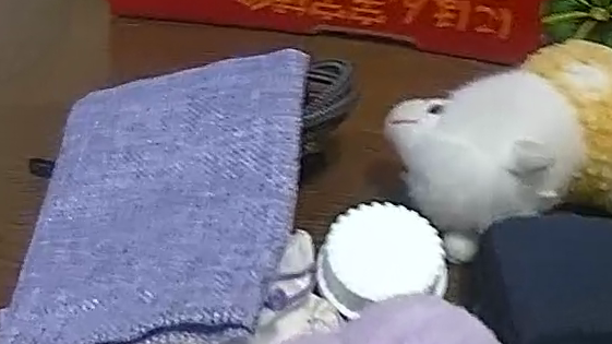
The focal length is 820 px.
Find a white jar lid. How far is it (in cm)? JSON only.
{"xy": [380, 252], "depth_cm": 24.4}
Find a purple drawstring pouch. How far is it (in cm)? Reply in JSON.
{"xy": [162, 233], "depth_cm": 24.1}
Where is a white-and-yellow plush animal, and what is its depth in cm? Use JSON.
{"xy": [555, 129], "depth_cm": 27.8}
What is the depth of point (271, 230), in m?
0.23
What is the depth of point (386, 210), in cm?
25.4
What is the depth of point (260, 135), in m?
0.26
